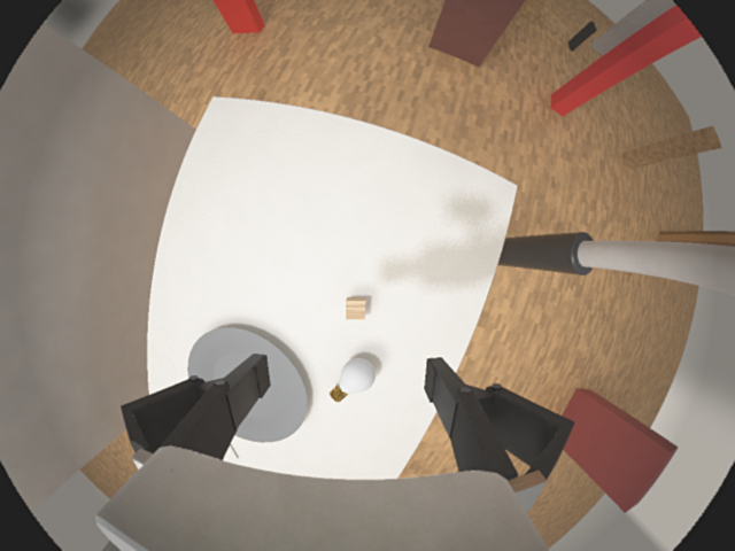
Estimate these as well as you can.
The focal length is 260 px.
Depth of the plate at (283, 392) from the viewer?
[A] 235 millimetres [B] 407 millimetres
Answer: B
Depth of the cube at (355, 309) from the viewer?
[A] 373 millimetres [B] 80 millimetres [C] 224 millimetres [D] 134 millimetres
Answer: A
the depth at the bulb at (354, 379)?
[A] 357 millimetres [B] 611 millimetres [C] 1045 millimetres [D] 209 millimetres
Answer: A
